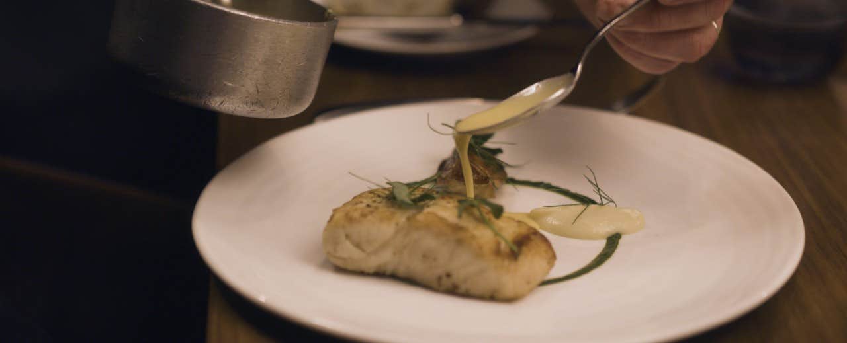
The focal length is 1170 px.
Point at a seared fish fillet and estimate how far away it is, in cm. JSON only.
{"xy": [436, 246], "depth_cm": 53.6}
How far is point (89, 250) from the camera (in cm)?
67.6
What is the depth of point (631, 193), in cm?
63.6
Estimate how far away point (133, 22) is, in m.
0.575
